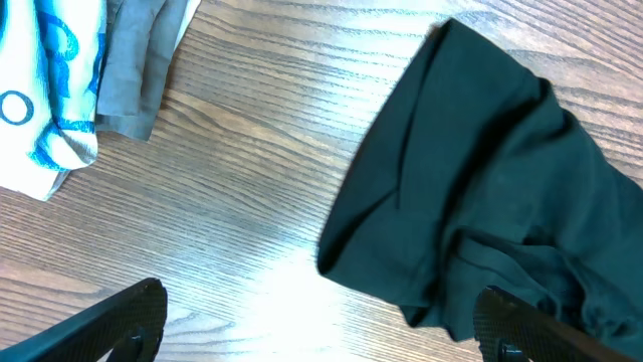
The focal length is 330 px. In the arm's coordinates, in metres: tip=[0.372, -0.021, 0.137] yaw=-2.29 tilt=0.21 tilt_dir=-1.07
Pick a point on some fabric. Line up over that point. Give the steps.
Fabric: pixel (485, 201)
Going straight down, the gripper lands at: (307, 177)
Offset right in the picture: about 0.133 m
Offset up in the picture: about -0.017 m
Picture right, in the arm's axes = (cos(yaw), sin(yaw)) = (cos(-2.29), sin(-2.29)) = (-0.659, -0.752)
Picture up, in the arm's axes = (-sin(yaw), cos(yaw)) = (0.752, -0.659)
Move = offset right * picture right + offset up * picture up = 0.133 * (-0.659, -0.752) + (-0.017) * (0.752, -0.659) = (-0.100, -0.089) m
New position = tip + move = (0.372, -0.021) + (-0.100, -0.089) = (0.272, -0.110) m
Distance to move = sqrt((-0.100)^2 + (-0.089)^2) = 0.134 m
Lined up to begin with (within 0.02 m)? 0.134 >= 0.02, so no
